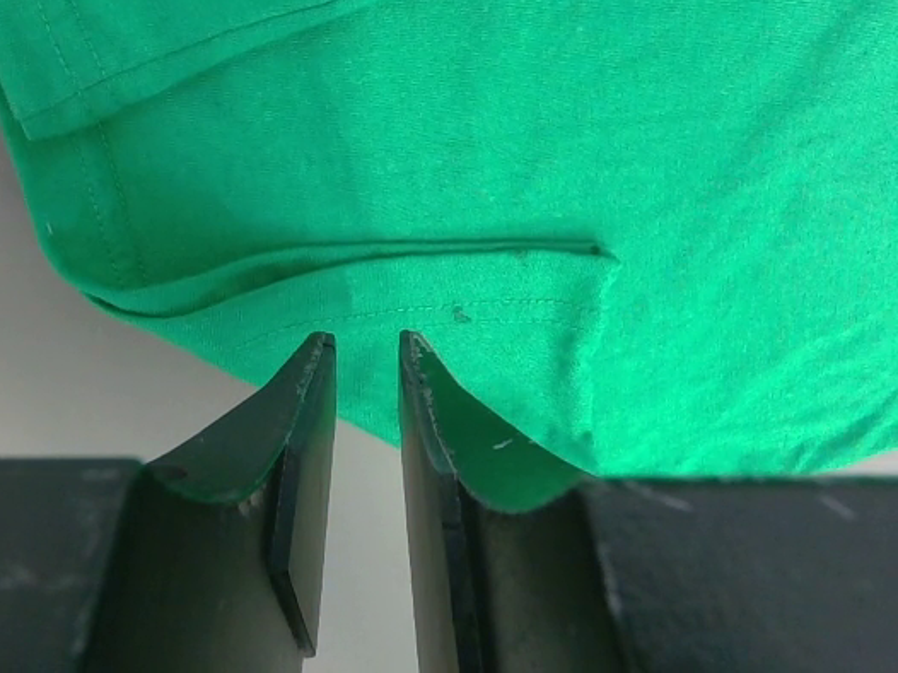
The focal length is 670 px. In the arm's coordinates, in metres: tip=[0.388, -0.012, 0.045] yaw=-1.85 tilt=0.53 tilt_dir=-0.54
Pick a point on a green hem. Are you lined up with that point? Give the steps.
Green hem: at (369, 263)
Spot straight below the gripper: (350, 301)
Offset right in the picture ≈ 0.005 m
Offset up in the picture ≈ 0.010 m
Picture right, in the arm's axes = (cos(yaw), sin(yaw)) = (cos(-1.85), sin(-1.85)) = (-0.276, -0.961)
Picture up, in the arm's axes = (-sin(yaw), cos(yaw)) = (0.961, -0.276)
Move = offset right × picture right + offset up × picture up = 0.005 × (-0.276, -0.961) + 0.010 × (0.961, -0.276) = (0.008, -0.008) m
Target = tip + move = (0.388, -0.012) + (0.008, -0.008) = (0.396, -0.020) m
Length of the move = √(0.008² + (-0.008)²) = 0.011 m
Lined up (within 0.02 m)? 0.011 < 0.02, so yes
